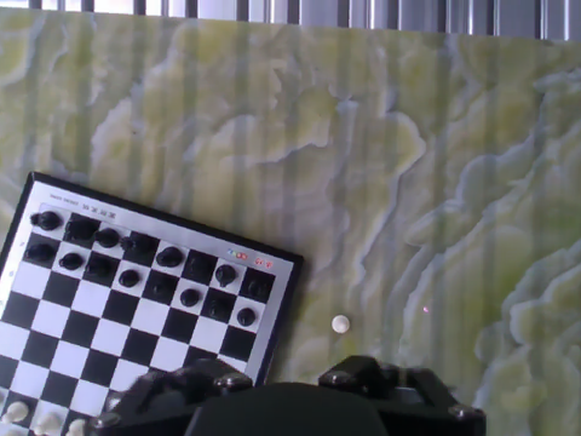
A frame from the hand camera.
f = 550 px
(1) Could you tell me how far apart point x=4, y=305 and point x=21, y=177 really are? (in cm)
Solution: about 9.5 centimetres
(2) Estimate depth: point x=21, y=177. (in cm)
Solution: about 41.6 centimetres
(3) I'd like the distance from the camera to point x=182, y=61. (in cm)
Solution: about 42.4 centimetres
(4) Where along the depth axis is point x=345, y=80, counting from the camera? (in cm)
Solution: about 42.8 centimetres
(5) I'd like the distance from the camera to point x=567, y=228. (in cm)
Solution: about 43.3 centimetres
